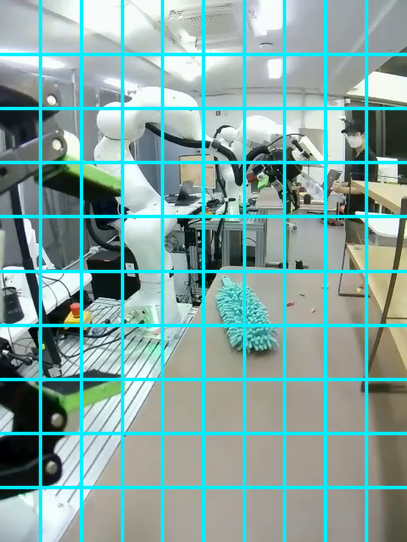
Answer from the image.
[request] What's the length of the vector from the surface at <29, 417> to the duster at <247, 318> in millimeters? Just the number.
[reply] 645
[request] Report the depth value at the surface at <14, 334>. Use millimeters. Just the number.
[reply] 811
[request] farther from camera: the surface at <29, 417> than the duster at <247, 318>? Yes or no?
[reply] no
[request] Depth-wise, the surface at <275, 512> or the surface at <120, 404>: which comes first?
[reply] surface at <275, 512>
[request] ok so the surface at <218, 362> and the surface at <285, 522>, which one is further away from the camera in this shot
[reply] surface at <218, 362>
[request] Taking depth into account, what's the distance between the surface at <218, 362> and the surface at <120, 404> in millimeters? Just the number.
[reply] 281
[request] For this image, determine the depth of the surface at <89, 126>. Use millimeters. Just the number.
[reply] 3219
